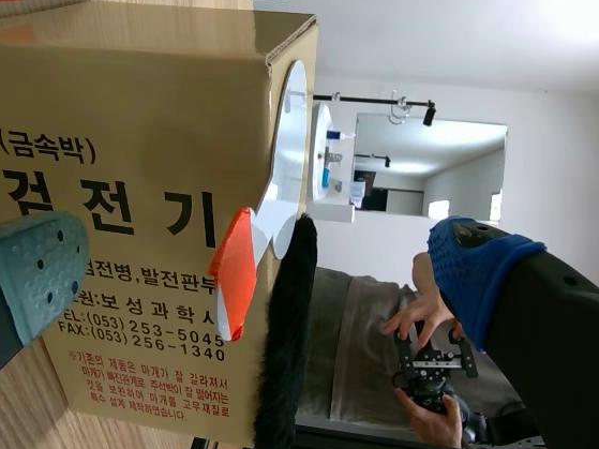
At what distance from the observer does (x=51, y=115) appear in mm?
120

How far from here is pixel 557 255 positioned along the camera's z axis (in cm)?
231.6

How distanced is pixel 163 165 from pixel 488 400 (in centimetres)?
104.7

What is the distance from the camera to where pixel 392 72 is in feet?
7.51

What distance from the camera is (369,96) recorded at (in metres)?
2.44

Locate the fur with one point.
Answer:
(285, 338)

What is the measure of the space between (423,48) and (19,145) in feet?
6.98

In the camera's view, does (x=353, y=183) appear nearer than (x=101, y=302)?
No

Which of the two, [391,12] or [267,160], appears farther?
[391,12]

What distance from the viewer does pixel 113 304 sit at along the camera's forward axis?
158 mm

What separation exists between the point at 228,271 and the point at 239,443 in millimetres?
134

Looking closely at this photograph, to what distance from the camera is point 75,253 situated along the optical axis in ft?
0.34

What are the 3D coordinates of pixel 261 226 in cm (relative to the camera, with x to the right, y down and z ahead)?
(-1.0, 0.1, 11.4)

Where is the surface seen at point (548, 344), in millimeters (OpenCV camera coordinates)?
(43, 21, 73)

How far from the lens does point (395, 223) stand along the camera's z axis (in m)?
2.50

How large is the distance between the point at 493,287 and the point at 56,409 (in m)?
0.21

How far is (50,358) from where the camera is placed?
0.604 feet

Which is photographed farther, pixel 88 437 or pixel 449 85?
pixel 449 85
